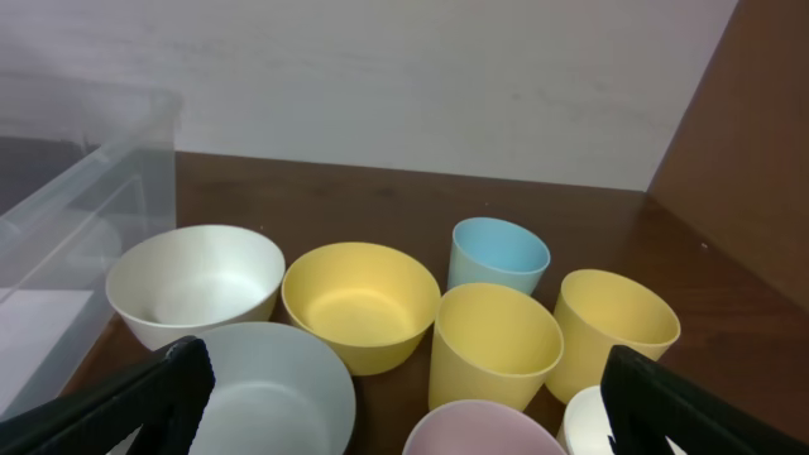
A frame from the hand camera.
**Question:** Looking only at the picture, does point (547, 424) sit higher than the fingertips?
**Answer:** no

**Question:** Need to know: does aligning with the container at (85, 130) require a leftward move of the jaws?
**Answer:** yes

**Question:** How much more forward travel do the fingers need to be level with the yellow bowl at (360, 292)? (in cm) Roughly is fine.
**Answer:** 24 centimetres

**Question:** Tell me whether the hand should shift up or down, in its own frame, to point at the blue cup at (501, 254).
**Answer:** down

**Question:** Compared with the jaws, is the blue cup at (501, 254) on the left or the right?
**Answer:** right

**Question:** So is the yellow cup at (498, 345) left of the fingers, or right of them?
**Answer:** right

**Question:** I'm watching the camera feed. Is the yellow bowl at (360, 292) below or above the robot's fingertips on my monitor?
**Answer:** above

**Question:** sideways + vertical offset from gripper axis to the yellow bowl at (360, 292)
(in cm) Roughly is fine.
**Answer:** left by 4 centimetres / down by 14 centimetres

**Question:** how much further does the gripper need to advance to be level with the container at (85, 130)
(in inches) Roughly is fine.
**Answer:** 11 inches

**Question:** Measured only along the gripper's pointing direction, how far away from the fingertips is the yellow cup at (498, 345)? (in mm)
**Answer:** 152 millimetres

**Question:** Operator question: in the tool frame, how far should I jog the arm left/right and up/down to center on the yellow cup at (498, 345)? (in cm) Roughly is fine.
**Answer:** right by 7 centimetres / down by 12 centimetres

